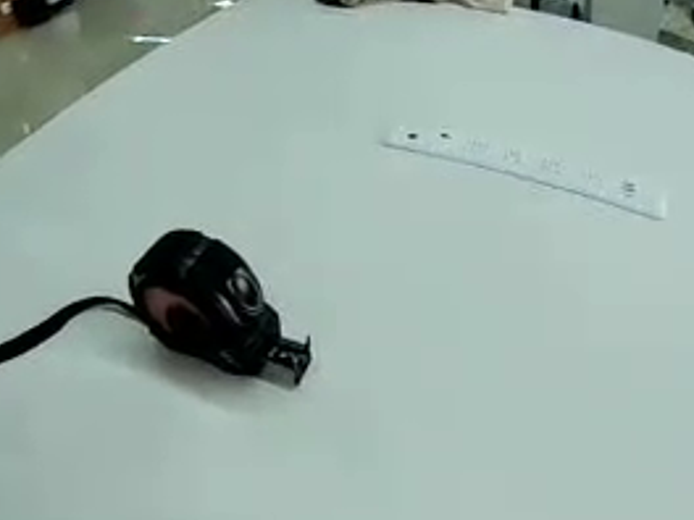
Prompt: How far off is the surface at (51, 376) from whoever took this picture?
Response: 35.0 cm.

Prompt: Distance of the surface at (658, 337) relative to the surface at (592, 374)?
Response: It's about 7.6 cm.

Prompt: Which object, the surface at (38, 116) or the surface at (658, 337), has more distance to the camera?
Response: The more distant is the surface at (38, 116).

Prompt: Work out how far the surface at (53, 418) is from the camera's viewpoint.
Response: That's 32.3 cm.

